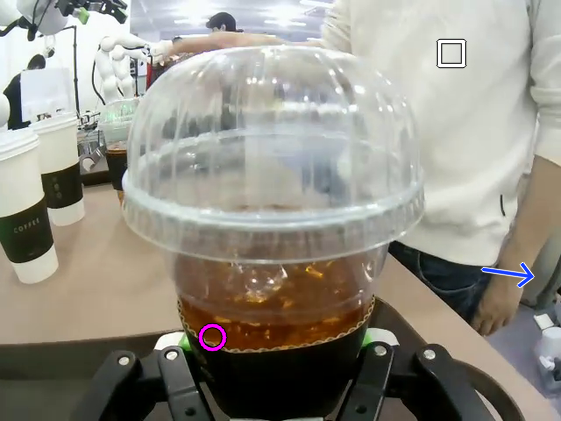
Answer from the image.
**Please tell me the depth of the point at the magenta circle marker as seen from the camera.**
8.8 centimetres

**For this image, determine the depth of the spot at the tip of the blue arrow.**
138.0 centimetres

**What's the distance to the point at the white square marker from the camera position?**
31.3 centimetres

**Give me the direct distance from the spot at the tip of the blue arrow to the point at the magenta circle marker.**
195.6 centimetres

